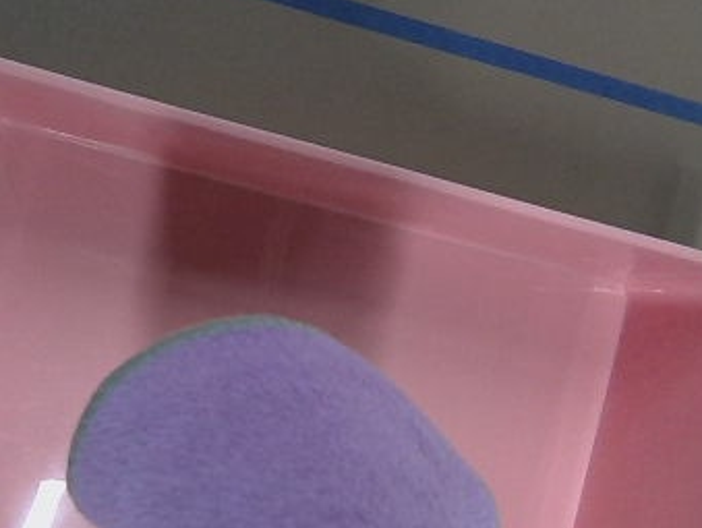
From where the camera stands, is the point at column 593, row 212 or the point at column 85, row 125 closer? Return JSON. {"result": "point at column 85, row 125"}
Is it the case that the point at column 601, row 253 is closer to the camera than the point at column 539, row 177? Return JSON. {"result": true}
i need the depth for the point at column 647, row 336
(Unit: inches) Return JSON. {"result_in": 17.6}
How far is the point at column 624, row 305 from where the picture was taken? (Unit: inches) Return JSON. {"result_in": 18.2}
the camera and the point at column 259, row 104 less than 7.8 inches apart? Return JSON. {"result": false}
